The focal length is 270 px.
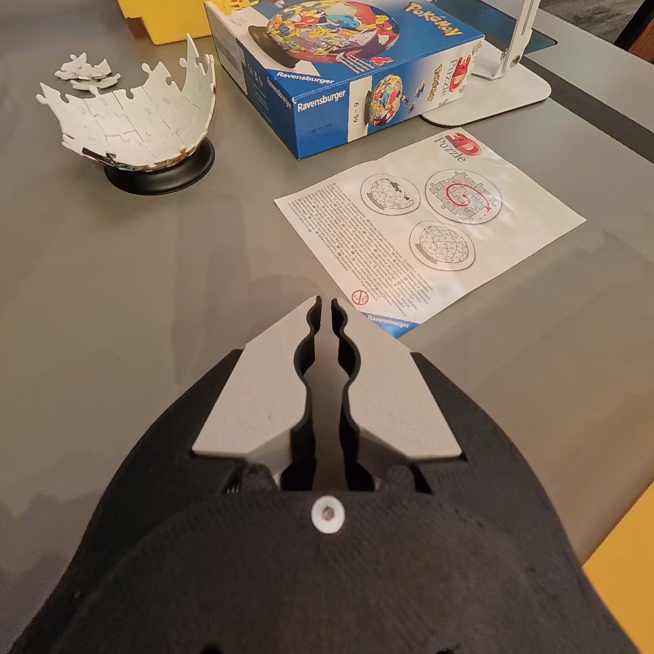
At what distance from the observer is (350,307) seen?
122 mm

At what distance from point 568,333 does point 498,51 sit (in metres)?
0.377

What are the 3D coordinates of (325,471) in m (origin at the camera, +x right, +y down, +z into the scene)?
(-0.001, 0.076, 0.144)

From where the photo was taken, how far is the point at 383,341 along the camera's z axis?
0.100 meters

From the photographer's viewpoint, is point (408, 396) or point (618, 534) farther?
point (618, 534)

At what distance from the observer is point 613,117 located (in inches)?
11.47

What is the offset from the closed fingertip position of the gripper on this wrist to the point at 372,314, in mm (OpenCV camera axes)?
(30, 7, 32)

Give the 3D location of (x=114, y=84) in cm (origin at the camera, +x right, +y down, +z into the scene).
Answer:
(-22.4, -25.5, 29.0)

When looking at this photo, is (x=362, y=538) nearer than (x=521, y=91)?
Yes

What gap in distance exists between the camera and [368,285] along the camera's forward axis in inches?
7.64

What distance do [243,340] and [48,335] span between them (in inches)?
4.76

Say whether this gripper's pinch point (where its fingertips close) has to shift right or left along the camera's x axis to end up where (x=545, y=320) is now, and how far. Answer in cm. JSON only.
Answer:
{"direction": "right", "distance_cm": 14.8}

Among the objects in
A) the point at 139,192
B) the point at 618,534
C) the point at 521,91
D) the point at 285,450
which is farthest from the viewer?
the point at 521,91

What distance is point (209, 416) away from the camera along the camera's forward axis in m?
0.072

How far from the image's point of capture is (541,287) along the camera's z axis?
19.7 cm

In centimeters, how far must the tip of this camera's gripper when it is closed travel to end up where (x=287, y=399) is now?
8.4

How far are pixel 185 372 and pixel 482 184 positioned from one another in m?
0.279

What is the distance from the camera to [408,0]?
0.270m

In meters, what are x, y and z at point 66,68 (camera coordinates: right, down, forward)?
(-0.278, -0.277, 0.293)

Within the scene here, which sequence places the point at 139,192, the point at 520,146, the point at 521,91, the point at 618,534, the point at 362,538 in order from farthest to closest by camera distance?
the point at 521,91, the point at 520,146, the point at 139,192, the point at 618,534, the point at 362,538

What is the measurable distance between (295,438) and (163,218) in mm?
219

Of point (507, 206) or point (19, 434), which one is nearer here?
point (19, 434)

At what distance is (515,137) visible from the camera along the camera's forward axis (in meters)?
0.272

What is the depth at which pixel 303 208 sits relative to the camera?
0.223m

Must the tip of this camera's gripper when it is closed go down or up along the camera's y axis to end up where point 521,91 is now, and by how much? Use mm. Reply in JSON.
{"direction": "up", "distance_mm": 244}

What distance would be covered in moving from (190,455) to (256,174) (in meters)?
0.241

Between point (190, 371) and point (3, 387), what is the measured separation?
0.339ft
